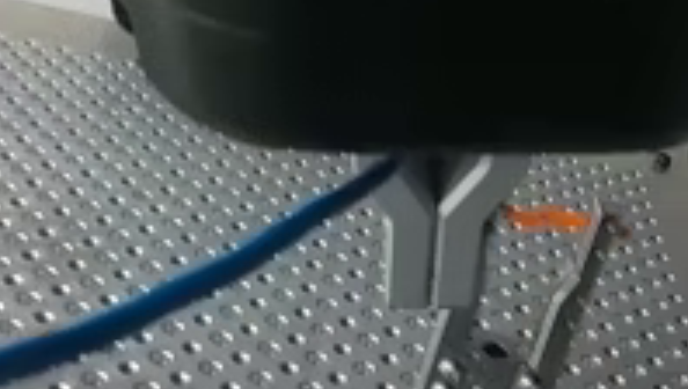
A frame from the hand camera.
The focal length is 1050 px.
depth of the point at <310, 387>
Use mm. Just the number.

414

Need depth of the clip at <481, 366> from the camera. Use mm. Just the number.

246

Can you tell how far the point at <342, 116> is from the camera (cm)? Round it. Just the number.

9

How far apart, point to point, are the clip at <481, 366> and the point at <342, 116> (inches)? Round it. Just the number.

6

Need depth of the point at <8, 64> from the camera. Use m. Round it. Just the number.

0.62

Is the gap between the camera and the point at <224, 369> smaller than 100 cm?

yes

